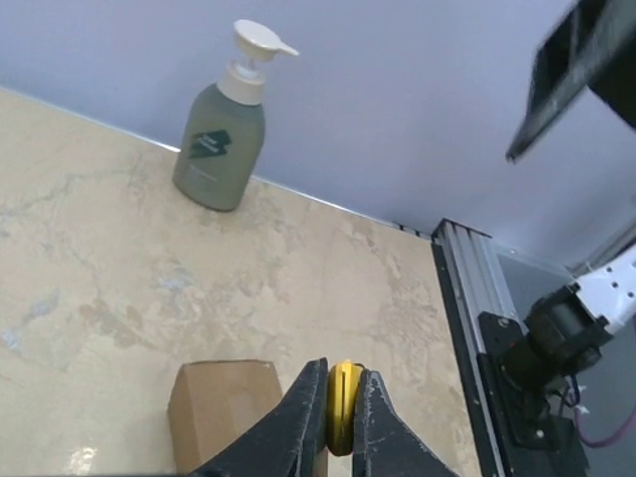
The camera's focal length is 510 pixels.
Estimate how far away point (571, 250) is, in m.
0.912
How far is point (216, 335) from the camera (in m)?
0.497
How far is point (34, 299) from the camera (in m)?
0.433
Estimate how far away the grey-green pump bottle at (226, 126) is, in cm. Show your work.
Actual size ≈ 20.6 cm
Opposite edges: (198, 202), (264, 27)
Size in the image = sqrt((264 - 198)^2 + (202 - 27)^2) = 187 px
Distance = focal length * actual size / size in the image = 510 * 20.6 / 187 = 56.2 cm
